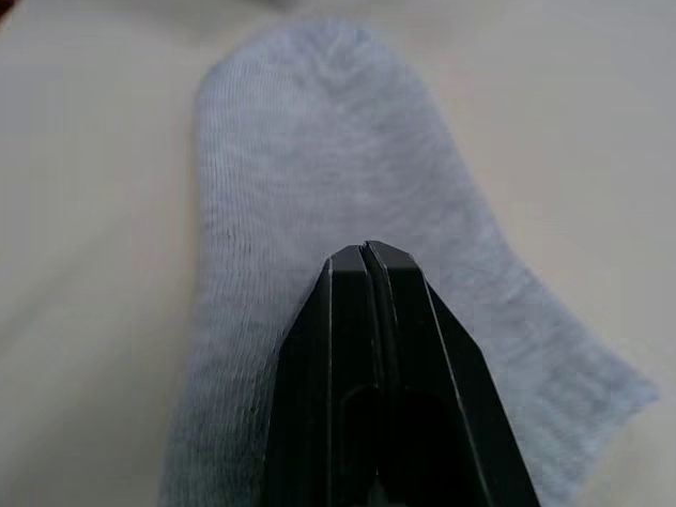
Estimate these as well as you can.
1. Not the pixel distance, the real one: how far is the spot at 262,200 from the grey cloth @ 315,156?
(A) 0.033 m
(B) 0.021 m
(B)
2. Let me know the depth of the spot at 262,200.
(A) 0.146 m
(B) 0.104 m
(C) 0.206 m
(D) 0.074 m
(B)
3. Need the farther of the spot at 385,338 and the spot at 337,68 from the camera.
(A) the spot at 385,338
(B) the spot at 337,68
(B)
